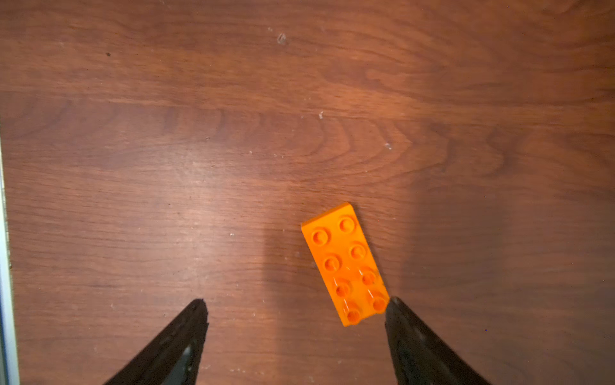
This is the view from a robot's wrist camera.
From the image, estimate how long the orange lego brick seen at [334, 235] really is.
It's 2.6 in long.

Tell me how far into the scene the orange lego brick seen at [334, 235] sits, measured from the camera.
That's 4.9 in.

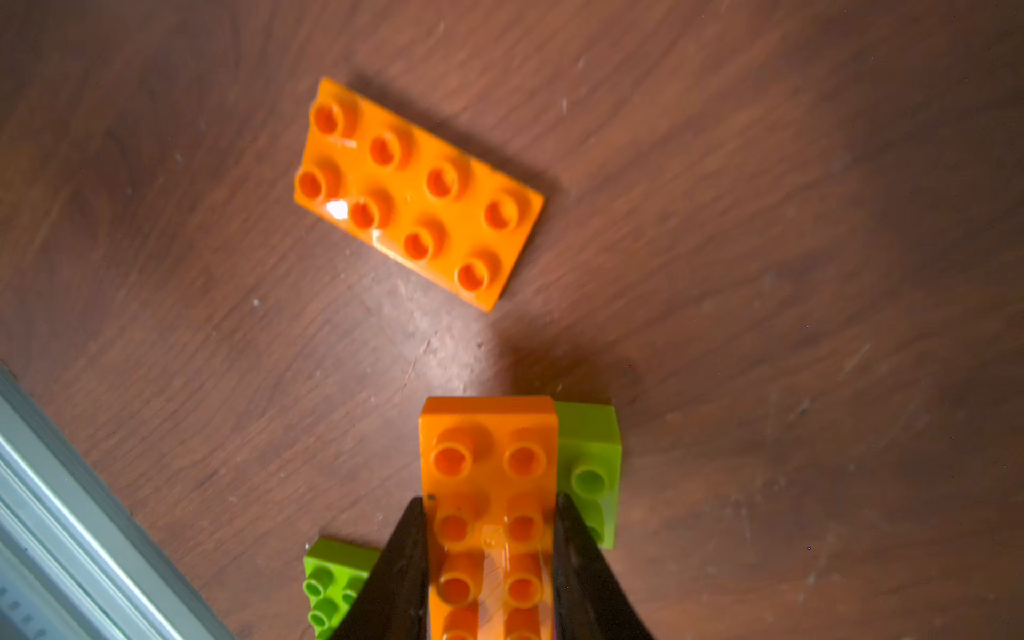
Tell me how far into the scene the orange lego brick seen at [410, 194] sits, measured from the camera.
That's 3.9 in.

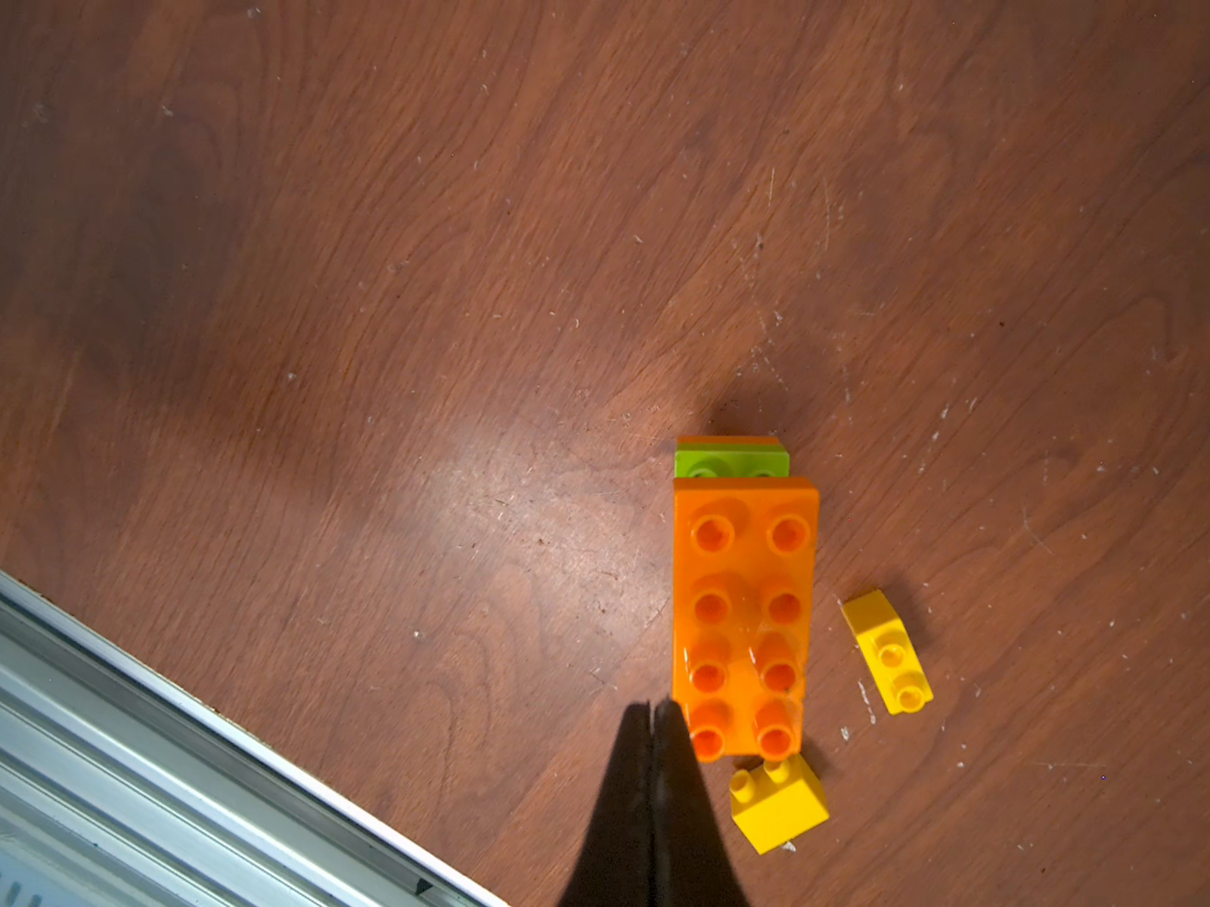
Tell me how far into the scene the yellow brick seen at [876, 625] sits, measured from the camera.
That's 6.8 in.

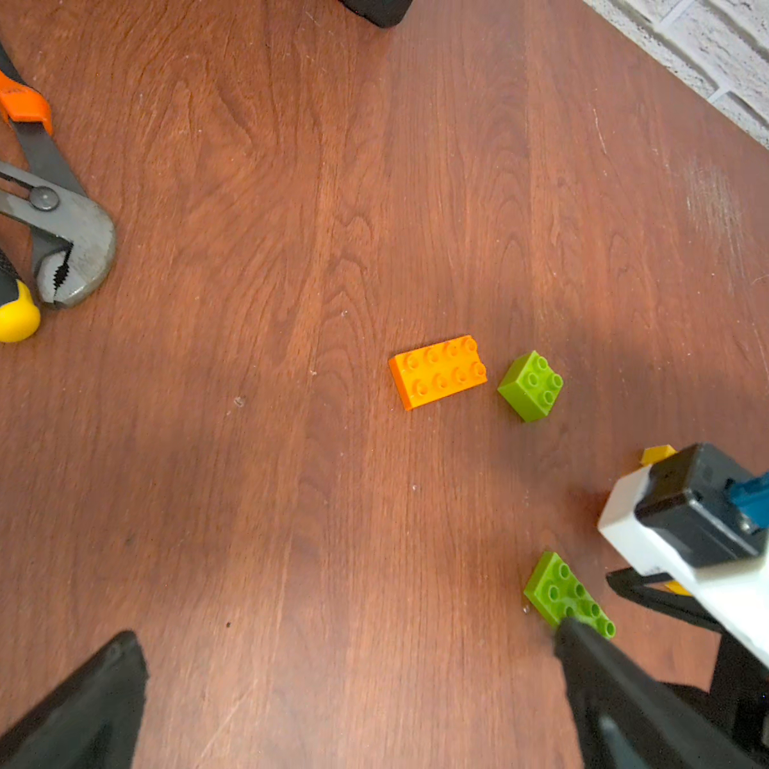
Tell me how far into the scene the small lime green brick seen at [530, 386] sits, measured from the camera.
That's 11.5 in.

